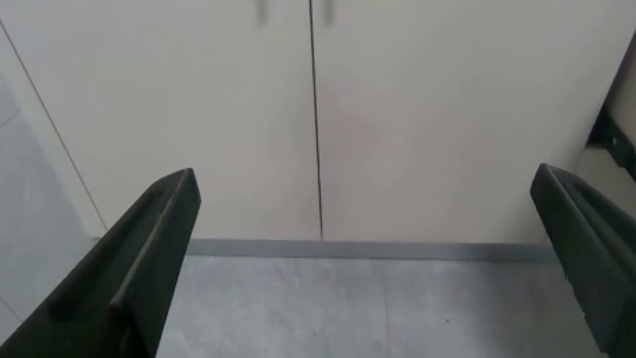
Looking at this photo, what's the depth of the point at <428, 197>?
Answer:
About 0.777 metres.
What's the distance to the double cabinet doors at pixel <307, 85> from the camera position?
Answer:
About 0.648 metres.
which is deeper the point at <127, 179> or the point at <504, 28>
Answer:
The point at <127, 179>.
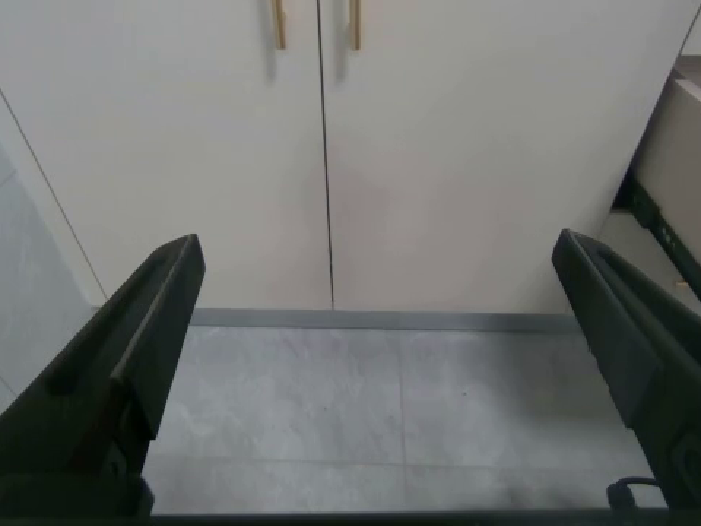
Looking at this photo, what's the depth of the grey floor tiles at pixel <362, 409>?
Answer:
About 0.855 metres.
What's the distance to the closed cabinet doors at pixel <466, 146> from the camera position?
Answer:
About 0.637 metres.
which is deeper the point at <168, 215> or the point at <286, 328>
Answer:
The point at <286, 328>.
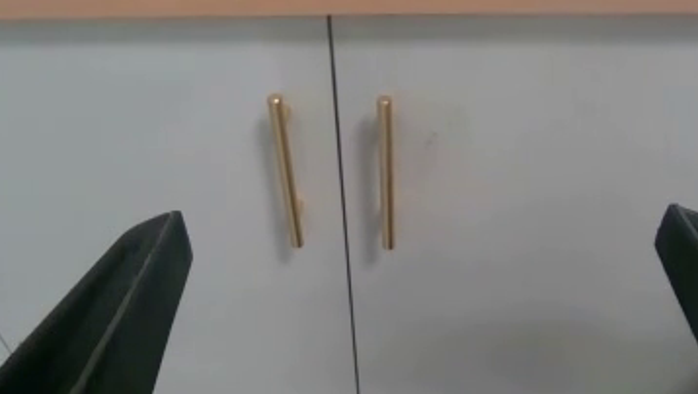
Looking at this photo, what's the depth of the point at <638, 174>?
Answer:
About 0.532 metres.
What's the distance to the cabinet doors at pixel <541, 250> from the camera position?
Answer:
About 0.594 metres.
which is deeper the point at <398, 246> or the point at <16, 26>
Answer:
The point at <398, 246>.
